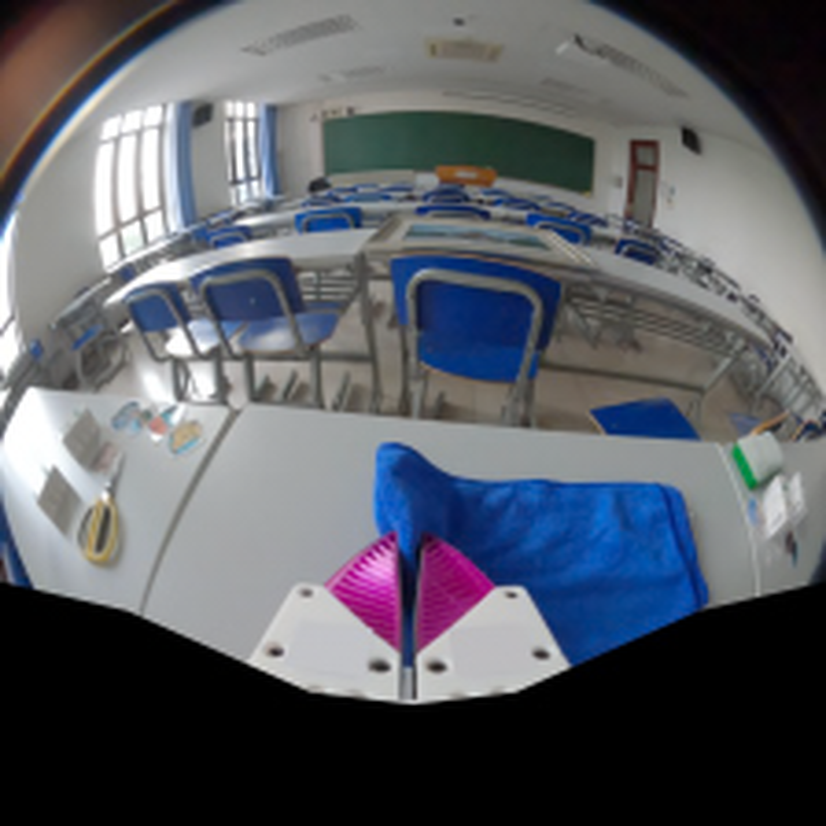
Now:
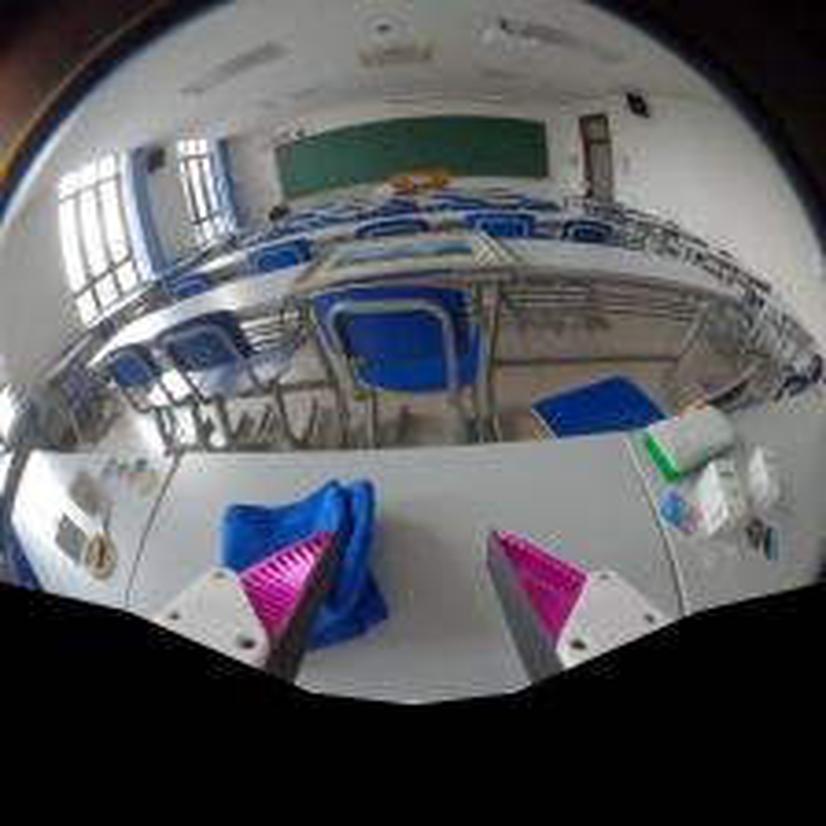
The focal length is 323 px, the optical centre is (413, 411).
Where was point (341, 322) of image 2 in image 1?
[420, 291]
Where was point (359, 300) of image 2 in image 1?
[448, 270]
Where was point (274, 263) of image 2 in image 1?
[322, 227]
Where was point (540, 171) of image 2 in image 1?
[583, 186]
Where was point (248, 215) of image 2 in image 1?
[286, 184]
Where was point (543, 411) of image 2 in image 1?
[602, 418]
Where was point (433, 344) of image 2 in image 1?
[514, 331]
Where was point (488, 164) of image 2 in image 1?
[534, 170]
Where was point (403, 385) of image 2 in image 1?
[464, 370]
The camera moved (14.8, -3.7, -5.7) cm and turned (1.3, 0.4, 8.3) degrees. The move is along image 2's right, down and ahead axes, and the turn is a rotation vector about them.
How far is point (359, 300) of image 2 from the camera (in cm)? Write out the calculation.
In image 1: (448, 270)
Lens distortion: too large to triangulate
Estimated depth ≈ 67.9 cm
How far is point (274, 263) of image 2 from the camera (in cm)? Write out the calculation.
In image 1: (322, 227)
Lens distortion: too large to triangulate
Estimated depth ≈ 157.6 cm
